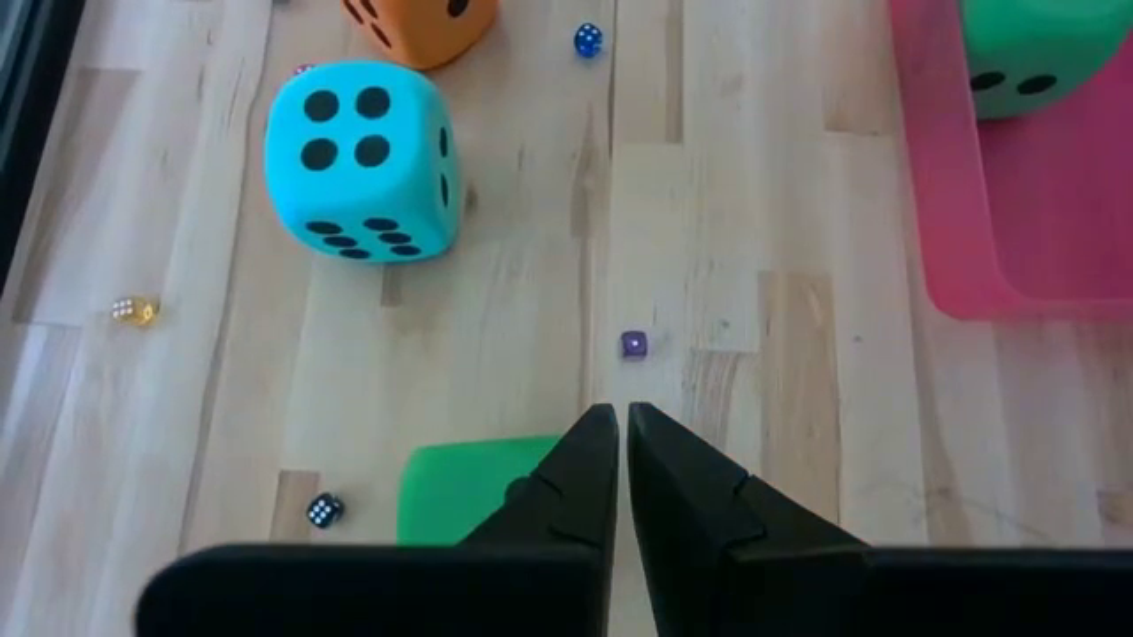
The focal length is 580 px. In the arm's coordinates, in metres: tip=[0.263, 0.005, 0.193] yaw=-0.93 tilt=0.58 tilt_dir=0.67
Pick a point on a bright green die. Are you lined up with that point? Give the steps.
Bright green die: pixel (1045, 43)
Going straight down, the gripper lands at: (600, 446)
Error right in the picture: about 0.223 m
Error up in the picture: about 0.193 m
Picture right, in the arm's axes = (cos(yaw), sin(yaw)) = (cos(-0.93), sin(-0.93)) = (0.598, -0.802)
Picture up, in the arm's axes = (-sin(yaw), cos(yaw)) = (0.802, 0.598)
Move = error right * picture right + error up * picture up = 0.223 * (0.598, -0.802) + 0.193 * (0.802, 0.598) = (0.288, -0.063) m
Goal = tip + move = (0.263, 0.005) + (0.288, -0.063) = (0.551, -0.058) m
Distance to move = sqrt(0.288^2 + (-0.063)^2) = 0.295 m
Lined up (within 0.02 m)? 0.295 >= 0.02, so no
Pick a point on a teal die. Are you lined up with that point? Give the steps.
Teal die: pixel (360, 153)
Going straight down, the gripper lands at: (600, 446)
Error right in the picture: about -0.112 m
Error up in the picture: about 0.133 m
Picture right, in the arm's axes = (cos(yaw), sin(yaw)) = (cos(-0.93), sin(-0.93)) = (0.598, -0.802)
Picture up, in the arm's axes = (-sin(yaw), cos(yaw)) = (0.802, 0.598)
Move = error right * picture right + error up * picture up = -0.112 * (0.598, -0.802) + 0.133 * (0.802, 0.598) = (0.040, 0.169) m
Goal = tip + move = (0.263, 0.005) + (0.040, 0.169) = (0.303, 0.174) m
Distance to move = sqrt(0.040^2 + 0.169^2) = 0.174 m
Lined up (within 0.02 m)? 0.174 >= 0.02, so no
